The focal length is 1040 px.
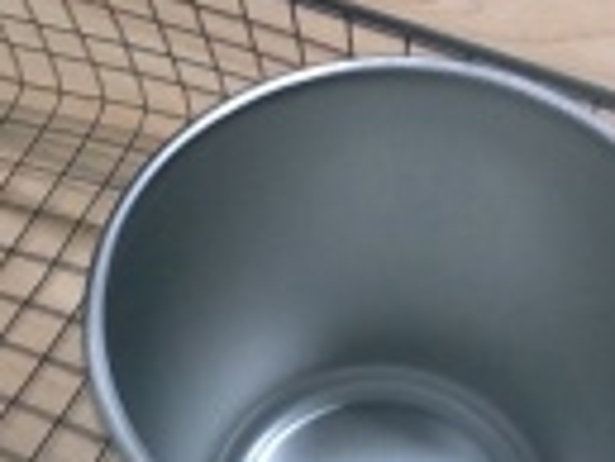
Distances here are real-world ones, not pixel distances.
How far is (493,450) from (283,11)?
0.543ft

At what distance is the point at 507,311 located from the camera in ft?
0.626

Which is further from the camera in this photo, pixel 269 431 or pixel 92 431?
pixel 92 431

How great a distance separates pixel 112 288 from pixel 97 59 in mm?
179

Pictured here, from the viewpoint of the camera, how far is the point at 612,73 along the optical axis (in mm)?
300

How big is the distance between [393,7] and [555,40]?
0.164 feet

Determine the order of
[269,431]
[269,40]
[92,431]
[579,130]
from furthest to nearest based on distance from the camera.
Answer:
[269,40], [92,431], [269,431], [579,130]

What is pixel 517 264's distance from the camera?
0.184 m

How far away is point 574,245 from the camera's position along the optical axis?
0.564ft

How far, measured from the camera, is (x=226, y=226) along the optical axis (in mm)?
174

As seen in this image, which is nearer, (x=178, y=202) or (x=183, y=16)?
(x=178, y=202)

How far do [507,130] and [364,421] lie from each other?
74 mm

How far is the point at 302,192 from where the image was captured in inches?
7.08

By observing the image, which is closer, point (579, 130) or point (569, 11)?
point (579, 130)

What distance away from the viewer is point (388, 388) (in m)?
0.213

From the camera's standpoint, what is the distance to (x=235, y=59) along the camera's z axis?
310 millimetres

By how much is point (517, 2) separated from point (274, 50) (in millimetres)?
77

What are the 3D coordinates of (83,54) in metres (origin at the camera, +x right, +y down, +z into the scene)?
(-0.068, -0.053, 0.313)

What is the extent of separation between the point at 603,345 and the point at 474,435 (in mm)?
44

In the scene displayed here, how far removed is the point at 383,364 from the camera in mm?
211

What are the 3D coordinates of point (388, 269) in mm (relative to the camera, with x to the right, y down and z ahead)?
(15, 7, 195)

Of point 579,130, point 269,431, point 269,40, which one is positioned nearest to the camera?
point 579,130

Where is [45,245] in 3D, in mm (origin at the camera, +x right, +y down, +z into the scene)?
(-69, 4, 272)
